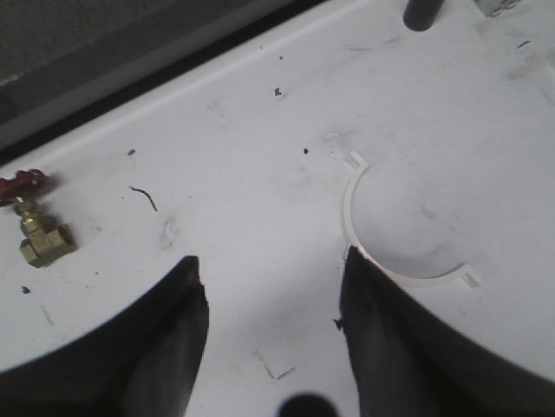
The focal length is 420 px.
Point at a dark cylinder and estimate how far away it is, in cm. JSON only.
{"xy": [417, 13], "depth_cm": 40.2}
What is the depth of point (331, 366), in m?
0.336
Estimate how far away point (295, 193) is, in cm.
37.4
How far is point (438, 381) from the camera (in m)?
0.068
